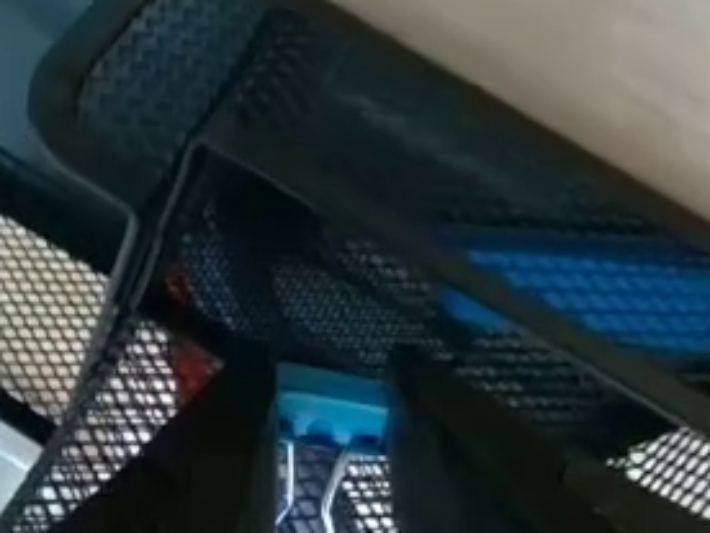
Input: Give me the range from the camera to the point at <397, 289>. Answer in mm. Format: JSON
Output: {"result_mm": 162}
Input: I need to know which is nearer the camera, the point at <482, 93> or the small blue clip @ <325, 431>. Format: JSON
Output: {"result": "small blue clip @ <325, 431>"}
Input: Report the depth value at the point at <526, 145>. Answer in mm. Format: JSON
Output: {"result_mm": 132}
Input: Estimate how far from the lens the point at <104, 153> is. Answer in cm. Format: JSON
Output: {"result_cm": 10.0}
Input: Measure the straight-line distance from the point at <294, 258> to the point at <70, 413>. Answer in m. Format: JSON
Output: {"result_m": 0.050}
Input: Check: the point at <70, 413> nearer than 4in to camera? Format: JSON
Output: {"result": false}
